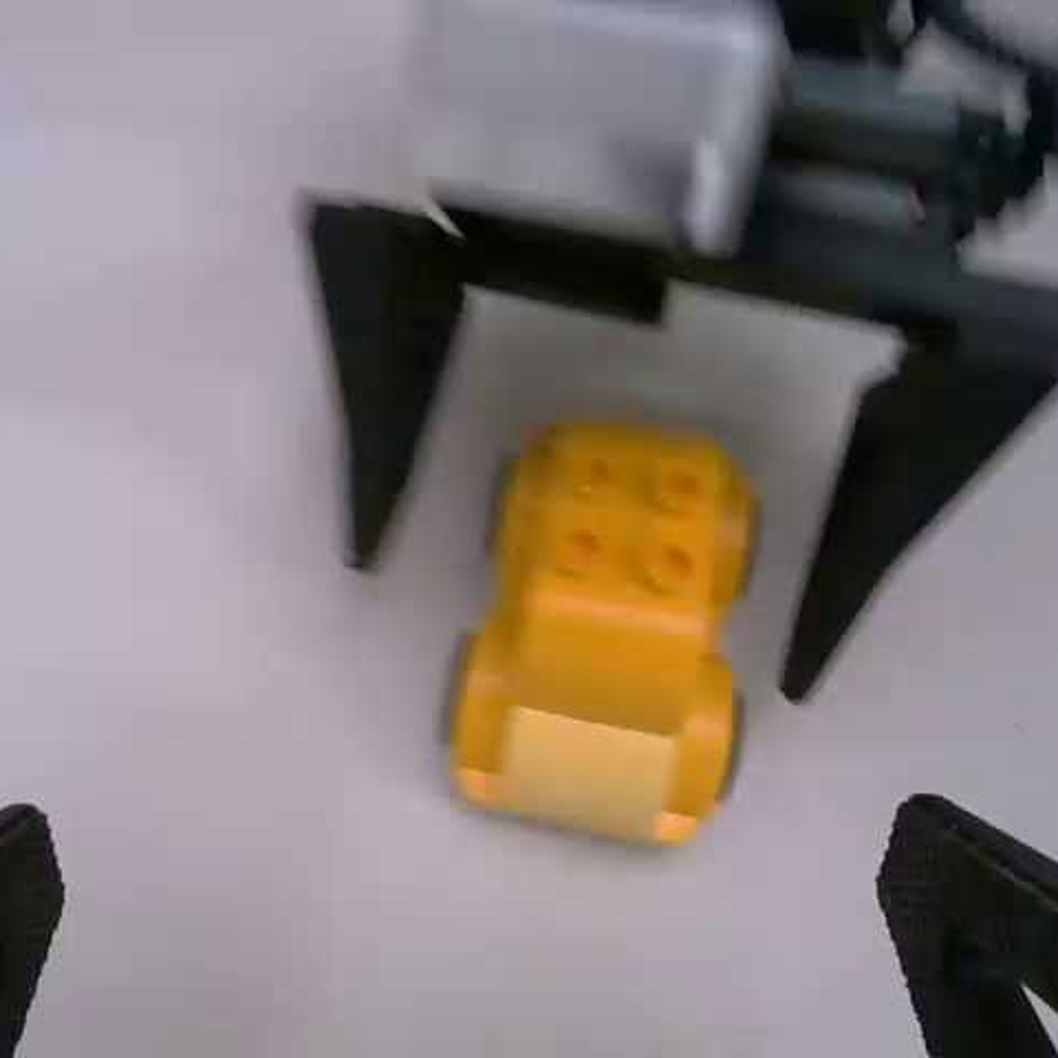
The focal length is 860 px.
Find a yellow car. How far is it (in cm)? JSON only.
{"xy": [605, 640], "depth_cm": 15.9}
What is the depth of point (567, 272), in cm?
19.7
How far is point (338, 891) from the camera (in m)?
0.187
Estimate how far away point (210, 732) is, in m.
0.203
